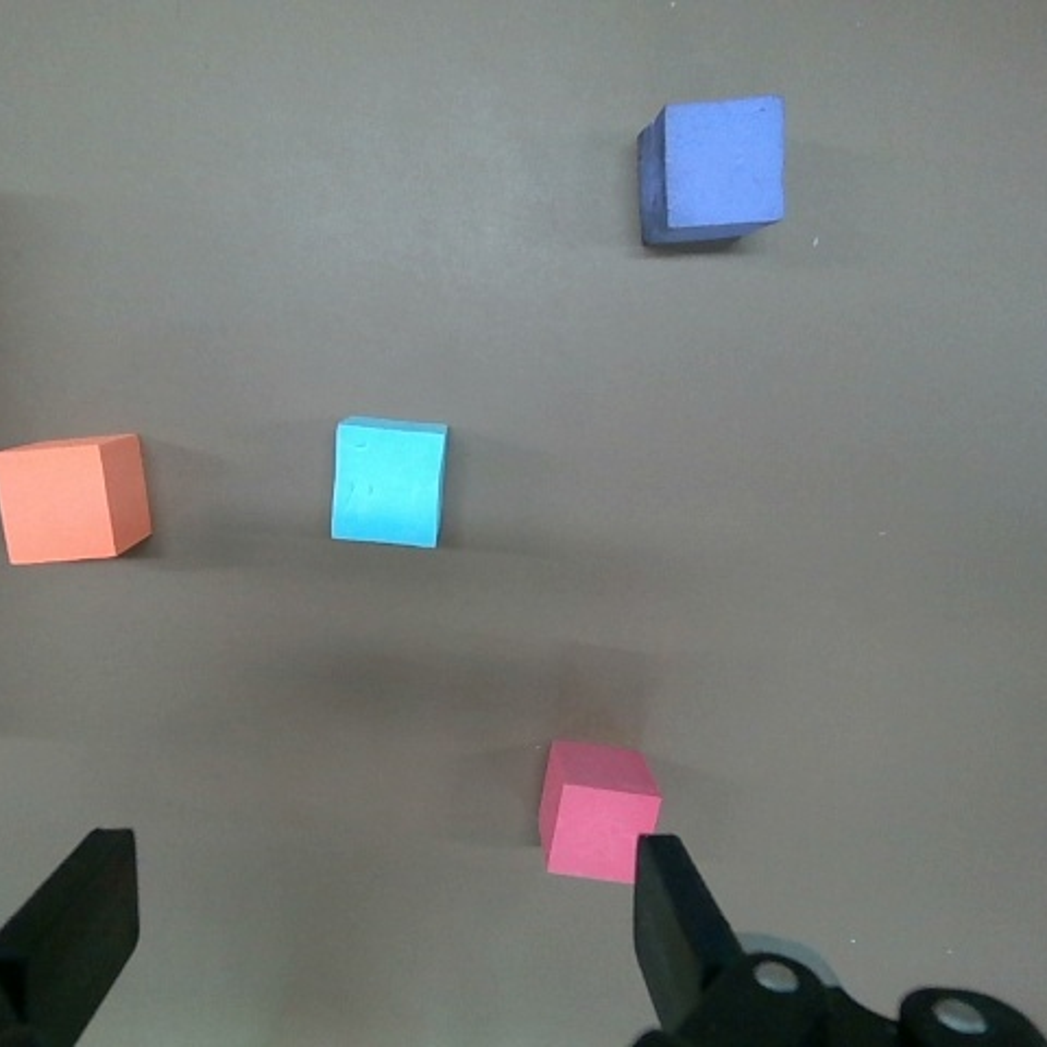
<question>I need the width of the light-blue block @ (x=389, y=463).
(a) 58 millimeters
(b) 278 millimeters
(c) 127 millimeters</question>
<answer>a</answer>
